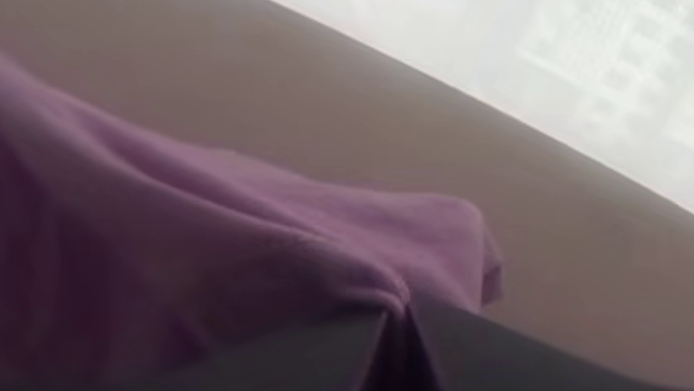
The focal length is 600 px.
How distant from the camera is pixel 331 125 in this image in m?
0.263

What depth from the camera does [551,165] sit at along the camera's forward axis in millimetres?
279

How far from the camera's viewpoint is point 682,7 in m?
0.342

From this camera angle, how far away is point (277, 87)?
27.2 cm

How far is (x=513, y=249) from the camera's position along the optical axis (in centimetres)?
23.5

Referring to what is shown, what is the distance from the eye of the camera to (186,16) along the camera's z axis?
0.294 meters

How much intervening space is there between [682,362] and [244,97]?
8.73 inches

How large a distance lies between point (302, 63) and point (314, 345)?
23.5cm

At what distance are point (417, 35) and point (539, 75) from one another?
0.322 feet

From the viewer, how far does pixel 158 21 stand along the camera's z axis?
0.942 feet

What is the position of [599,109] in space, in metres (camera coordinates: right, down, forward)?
(0.186, -0.062, 0.408)

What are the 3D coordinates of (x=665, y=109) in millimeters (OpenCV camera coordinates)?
(229, -60, 382)

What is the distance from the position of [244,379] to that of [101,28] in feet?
0.867

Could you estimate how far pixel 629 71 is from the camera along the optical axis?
38.1 centimetres

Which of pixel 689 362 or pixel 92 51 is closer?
pixel 689 362

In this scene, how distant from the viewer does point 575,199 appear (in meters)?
0.266

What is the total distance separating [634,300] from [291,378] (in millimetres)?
215

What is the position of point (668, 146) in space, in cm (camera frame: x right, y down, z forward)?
(23.9, -3.4, 39.6)

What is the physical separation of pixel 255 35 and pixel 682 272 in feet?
0.797
